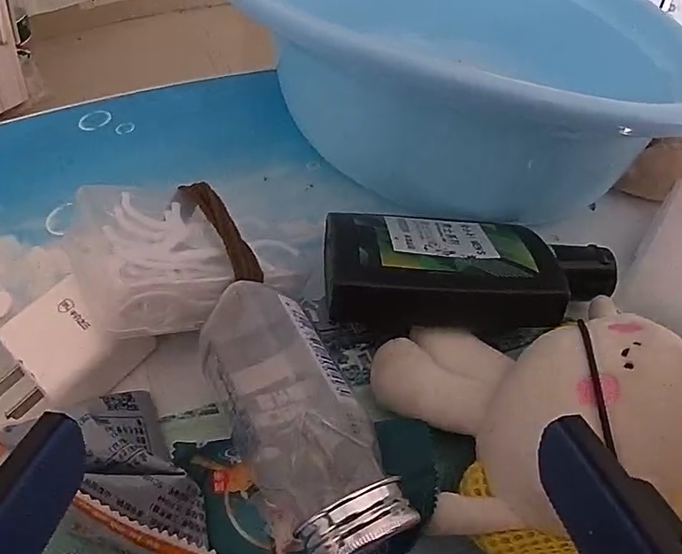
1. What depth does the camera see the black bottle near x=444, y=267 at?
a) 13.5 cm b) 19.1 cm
b)
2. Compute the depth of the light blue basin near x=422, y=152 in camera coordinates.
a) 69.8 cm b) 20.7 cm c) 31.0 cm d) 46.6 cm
b)
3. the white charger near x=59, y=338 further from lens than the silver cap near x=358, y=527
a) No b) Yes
b)
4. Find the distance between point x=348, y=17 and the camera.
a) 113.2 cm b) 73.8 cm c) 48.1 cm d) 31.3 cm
d)
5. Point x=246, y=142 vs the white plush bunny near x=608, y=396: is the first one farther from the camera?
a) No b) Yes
b)
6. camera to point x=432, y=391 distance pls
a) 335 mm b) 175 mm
b)
